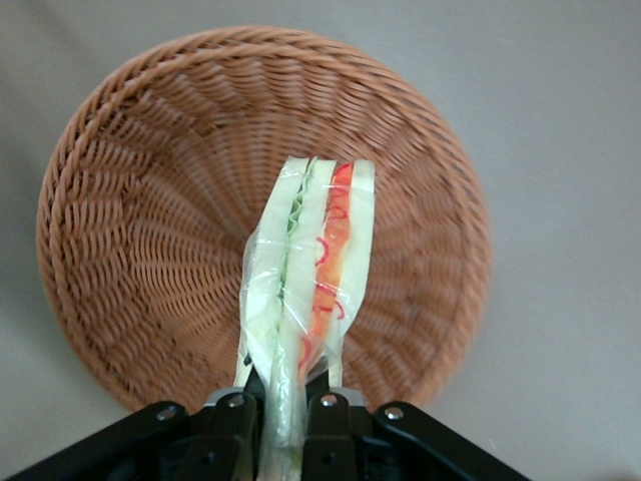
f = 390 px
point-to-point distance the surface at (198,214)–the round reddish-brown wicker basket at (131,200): 5.0 cm
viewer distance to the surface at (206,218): 28.7 cm
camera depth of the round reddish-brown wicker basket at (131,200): 28.5 cm
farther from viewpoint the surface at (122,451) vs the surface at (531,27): the surface at (531,27)
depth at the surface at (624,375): 32.2 cm
